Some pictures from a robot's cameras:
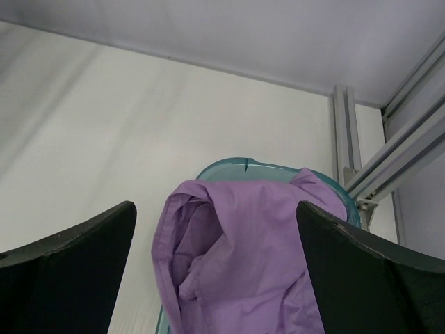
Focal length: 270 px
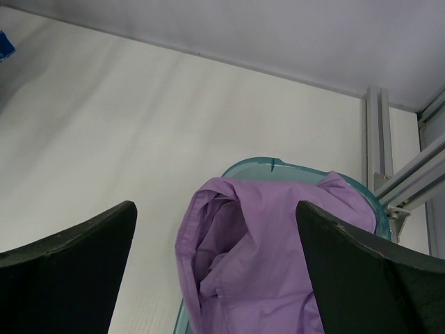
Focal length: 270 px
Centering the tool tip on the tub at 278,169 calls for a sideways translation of 3.6 inches to the right.
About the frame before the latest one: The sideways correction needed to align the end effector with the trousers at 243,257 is 1.0 inches to the right.
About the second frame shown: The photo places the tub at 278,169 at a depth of 16.7 inches.
